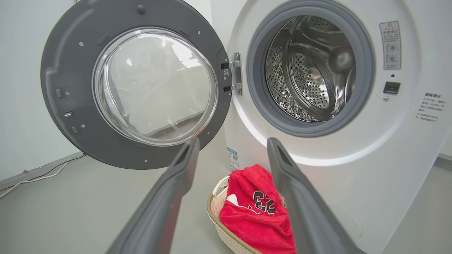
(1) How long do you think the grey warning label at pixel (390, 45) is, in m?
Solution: 0.082 metres
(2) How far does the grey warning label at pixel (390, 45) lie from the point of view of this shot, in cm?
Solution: 29.4 centimetres
